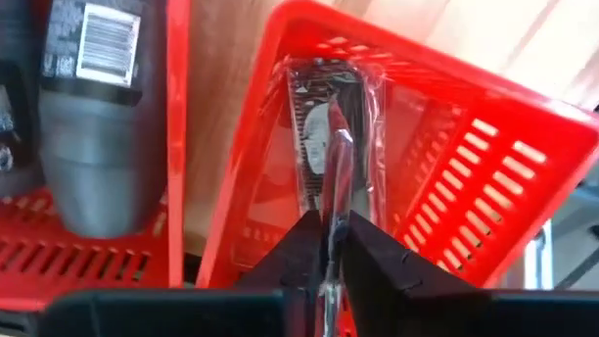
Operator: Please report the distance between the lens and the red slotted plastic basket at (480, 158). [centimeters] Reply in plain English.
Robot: Approximately 13.2 cm.
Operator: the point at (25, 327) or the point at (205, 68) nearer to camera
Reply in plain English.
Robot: The point at (205, 68) is closer.
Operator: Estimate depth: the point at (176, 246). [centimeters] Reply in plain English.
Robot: I'd say 10.6 cm.
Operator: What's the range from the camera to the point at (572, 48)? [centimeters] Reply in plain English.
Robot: Depth: 14.1 cm.
